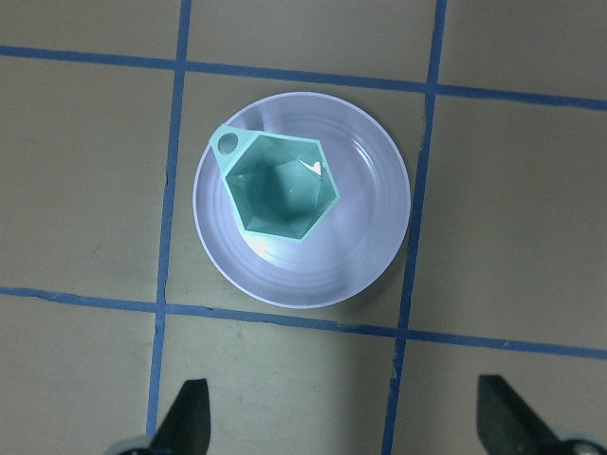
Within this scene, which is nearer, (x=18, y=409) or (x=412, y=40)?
(x=412, y=40)

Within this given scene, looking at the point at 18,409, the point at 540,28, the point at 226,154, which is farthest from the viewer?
the point at 18,409

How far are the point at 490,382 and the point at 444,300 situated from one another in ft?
1.01

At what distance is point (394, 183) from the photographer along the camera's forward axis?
0.41 meters

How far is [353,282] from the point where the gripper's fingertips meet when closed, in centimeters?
26.0

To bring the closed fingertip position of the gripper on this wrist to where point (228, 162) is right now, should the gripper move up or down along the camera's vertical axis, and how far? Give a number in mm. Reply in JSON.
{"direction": "up", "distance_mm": 107}

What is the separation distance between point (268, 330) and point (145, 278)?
13.5 cm

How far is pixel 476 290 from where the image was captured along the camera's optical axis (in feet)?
1.41

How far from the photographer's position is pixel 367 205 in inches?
16.65

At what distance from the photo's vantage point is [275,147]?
1.171 feet

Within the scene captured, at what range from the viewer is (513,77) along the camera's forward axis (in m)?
0.42

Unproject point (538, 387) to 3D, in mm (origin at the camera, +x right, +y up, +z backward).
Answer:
(230, -157, -436)

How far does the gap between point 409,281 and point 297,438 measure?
19.7cm

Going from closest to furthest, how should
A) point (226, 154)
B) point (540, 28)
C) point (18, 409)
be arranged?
1. point (226, 154)
2. point (540, 28)
3. point (18, 409)

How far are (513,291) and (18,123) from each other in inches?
20.35

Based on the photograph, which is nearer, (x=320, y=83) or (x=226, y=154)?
(x=226, y=154)

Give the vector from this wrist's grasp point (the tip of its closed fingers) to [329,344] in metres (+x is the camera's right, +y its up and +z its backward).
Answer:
(0.011, -0.058, -0.281)

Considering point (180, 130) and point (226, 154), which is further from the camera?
point (180, 130)

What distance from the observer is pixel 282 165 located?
42.2 centimetres

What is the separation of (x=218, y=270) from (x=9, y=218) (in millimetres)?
227

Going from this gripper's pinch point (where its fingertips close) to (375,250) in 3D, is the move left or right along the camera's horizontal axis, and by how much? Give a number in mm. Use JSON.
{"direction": "right", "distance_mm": 53}

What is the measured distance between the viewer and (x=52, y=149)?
1.434 feet

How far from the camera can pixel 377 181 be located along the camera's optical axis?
1.369 feet

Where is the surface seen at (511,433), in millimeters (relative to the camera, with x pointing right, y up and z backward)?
(56, -56, -120)

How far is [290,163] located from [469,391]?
28.7cm

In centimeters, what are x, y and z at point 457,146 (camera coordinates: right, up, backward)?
(14.5, 7.9, -42.2)

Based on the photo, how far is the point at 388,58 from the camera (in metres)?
0.42
